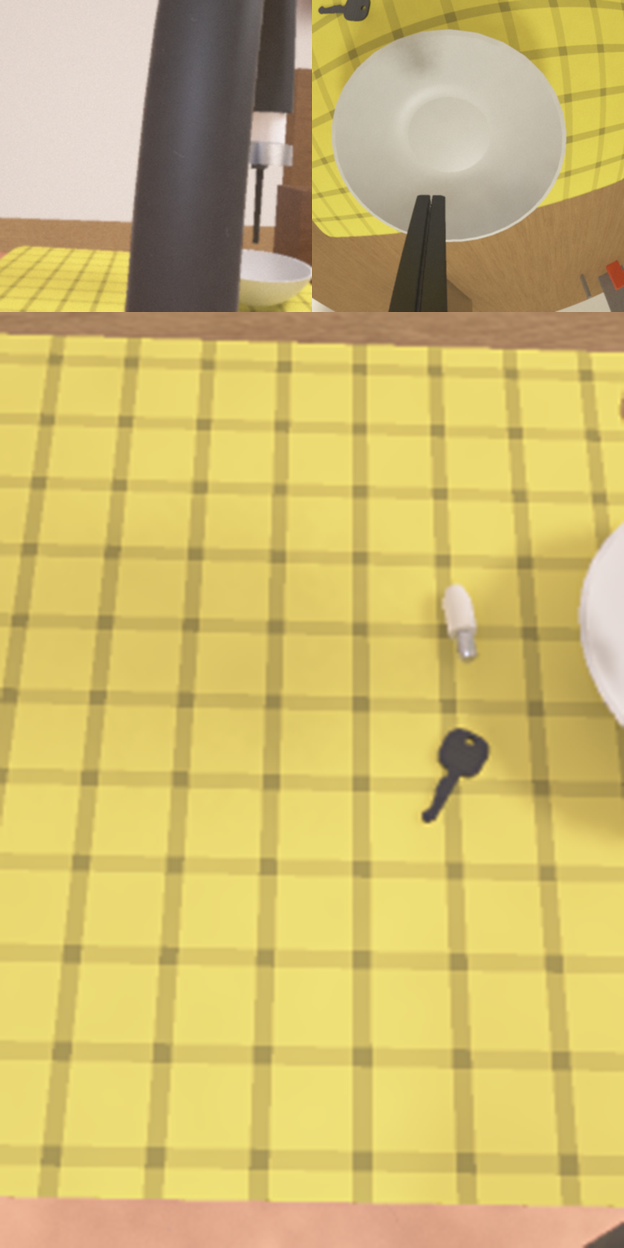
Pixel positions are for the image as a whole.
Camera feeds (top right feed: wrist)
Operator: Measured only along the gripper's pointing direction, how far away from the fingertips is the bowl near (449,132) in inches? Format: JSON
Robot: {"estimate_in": 3}
